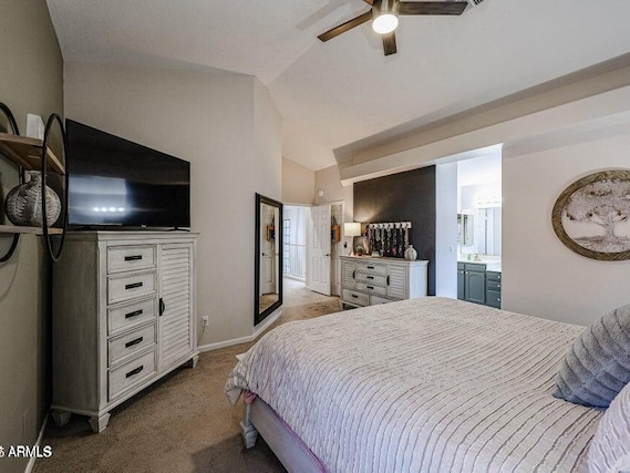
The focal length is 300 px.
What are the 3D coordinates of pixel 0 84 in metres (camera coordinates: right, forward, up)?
(-1.45, 1.44, 0.70)

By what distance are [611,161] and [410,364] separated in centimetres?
295

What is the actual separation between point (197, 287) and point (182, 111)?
1.96 m

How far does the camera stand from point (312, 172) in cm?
693

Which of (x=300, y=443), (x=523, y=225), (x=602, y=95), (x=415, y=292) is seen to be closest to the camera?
(x=300, y=443)

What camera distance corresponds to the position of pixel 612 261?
8.69ft

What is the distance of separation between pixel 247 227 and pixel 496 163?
3.88 meters

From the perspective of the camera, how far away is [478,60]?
2772mm

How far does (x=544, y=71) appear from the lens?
268cm

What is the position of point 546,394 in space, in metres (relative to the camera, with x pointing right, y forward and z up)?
(0.85, 1.06, -0.58)

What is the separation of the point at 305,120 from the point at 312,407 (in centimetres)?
435

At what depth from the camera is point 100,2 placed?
93.9 inches

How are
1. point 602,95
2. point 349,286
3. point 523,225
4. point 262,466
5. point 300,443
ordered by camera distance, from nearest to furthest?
point 300,443 → point 262,466 → point 602,95 → point 523,225 → point 349,286

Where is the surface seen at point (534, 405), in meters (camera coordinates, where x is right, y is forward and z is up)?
(0.75, 0.98, -0.58)

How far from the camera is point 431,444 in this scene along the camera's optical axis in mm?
873

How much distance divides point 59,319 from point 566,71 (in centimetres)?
458

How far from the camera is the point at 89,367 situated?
2066mm

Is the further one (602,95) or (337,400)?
(602,95)

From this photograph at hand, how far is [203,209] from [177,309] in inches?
46.5

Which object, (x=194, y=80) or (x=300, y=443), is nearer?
(x=300, y=443)

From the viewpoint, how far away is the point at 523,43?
97.5 inches

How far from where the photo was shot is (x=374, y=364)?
1.30 meters

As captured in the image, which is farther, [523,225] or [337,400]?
[523,225]
